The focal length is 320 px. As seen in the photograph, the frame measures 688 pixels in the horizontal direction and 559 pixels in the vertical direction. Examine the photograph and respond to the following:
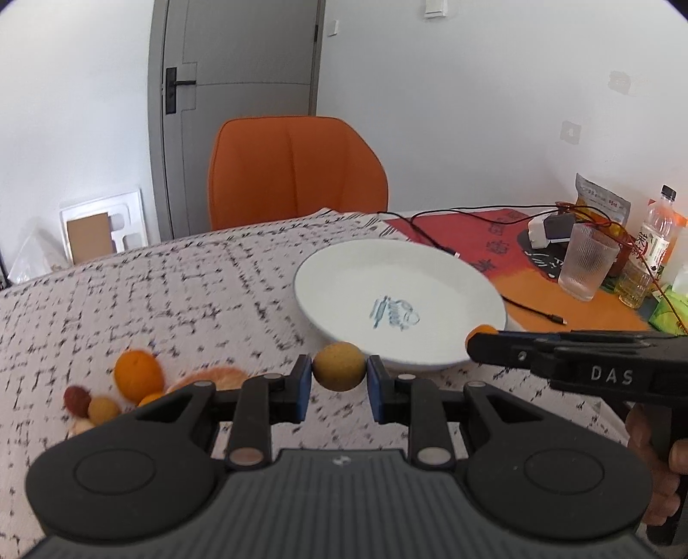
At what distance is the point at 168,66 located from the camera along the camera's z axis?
1.055 meters

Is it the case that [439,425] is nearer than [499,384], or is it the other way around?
[439,425]

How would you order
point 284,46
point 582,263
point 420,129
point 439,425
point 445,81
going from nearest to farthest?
point 439,425, point 582,263, point 445,81, point 420,129, point 284,46

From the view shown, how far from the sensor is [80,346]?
8.97 inches

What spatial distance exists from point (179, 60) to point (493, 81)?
1328 mm

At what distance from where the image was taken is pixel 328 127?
2.539 ft

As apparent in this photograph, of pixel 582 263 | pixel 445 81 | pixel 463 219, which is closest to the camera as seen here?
pixel 582 263

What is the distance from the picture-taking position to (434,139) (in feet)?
3.193

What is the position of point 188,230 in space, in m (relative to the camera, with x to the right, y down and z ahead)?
(-0.808, -0.298, 1.536)

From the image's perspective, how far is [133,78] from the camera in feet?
3.284

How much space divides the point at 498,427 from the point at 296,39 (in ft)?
5.978

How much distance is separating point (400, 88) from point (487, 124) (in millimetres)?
424

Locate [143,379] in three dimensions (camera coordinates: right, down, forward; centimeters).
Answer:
(-14.0, 6.5, 18.8)

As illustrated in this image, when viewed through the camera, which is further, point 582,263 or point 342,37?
point 342,37

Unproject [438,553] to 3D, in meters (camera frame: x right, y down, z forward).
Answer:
(0.015, 0.040, 0.034)

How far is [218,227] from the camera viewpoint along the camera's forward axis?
60.6 centimetres

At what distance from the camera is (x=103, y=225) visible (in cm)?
122.4

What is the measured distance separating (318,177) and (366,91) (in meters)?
0.706

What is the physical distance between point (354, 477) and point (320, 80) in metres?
1.817

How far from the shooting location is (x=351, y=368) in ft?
0.431

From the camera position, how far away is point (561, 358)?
0.369ft

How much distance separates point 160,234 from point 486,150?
59.73 inches
